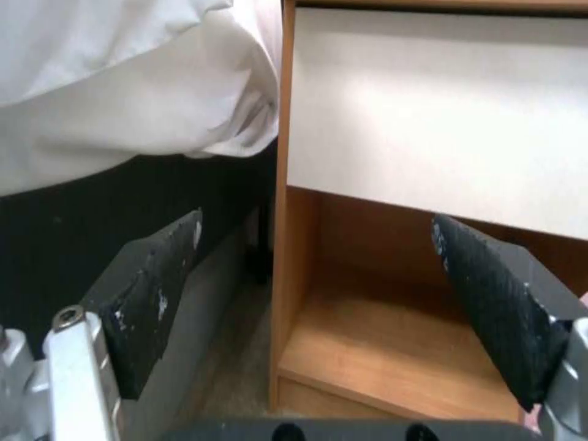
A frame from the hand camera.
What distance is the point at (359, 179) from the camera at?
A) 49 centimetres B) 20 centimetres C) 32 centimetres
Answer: C)
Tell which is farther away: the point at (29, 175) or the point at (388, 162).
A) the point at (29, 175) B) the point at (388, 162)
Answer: B)
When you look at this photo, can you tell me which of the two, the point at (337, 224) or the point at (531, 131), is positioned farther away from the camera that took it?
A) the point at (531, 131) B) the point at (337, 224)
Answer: B)
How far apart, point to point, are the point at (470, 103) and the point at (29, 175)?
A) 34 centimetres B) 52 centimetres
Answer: A)
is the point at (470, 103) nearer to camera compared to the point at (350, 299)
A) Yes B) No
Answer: A)
